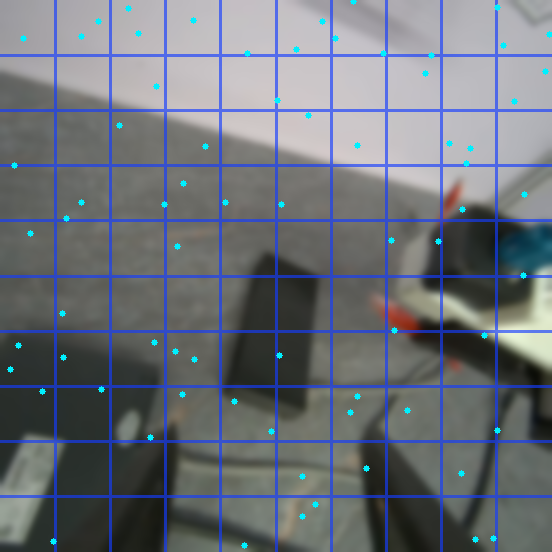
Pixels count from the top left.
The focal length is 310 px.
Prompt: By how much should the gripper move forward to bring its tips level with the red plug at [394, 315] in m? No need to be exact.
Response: 0.12 m

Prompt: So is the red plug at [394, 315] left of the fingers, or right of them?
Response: right

